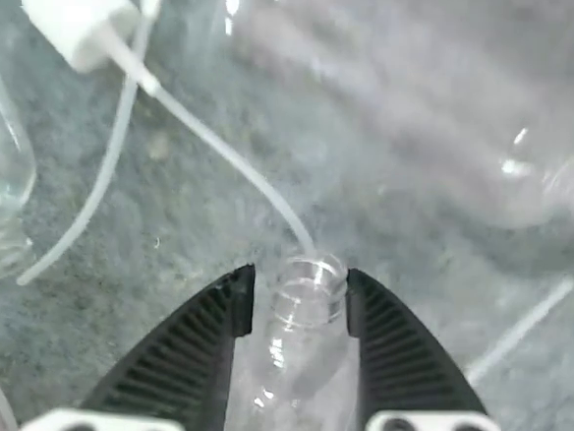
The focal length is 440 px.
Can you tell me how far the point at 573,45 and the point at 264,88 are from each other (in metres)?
0.092

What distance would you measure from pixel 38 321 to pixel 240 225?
8.4cm

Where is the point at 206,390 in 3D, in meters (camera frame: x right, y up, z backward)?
(-0.016, -0.034, -0.089)

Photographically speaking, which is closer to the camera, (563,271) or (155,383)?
(155,383)

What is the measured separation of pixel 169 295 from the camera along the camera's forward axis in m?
0.160

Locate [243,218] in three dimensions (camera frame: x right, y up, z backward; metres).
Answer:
(-0.015, -0.001, -0.150)

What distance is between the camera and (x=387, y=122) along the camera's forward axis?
13.5cm

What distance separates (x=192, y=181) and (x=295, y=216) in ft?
0.119

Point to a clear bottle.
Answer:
(303, 313)

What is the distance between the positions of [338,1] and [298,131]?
39mm

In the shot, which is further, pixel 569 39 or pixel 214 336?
pixel 569 39

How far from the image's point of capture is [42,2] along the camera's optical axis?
114 millimetres

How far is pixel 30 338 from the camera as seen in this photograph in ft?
0.553

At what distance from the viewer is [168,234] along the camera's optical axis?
15.4 centimetres

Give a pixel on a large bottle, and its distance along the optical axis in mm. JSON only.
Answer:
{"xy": [425, 93], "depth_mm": 132}

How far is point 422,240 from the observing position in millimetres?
145

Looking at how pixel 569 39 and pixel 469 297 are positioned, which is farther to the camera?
pixel 469 297

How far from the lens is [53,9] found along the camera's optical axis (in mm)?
114

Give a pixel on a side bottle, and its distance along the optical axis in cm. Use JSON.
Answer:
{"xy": [1, 191], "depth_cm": 15.3}

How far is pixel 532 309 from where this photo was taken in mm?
147

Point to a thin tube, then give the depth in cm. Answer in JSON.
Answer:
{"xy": [225, 152], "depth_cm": 14.4}
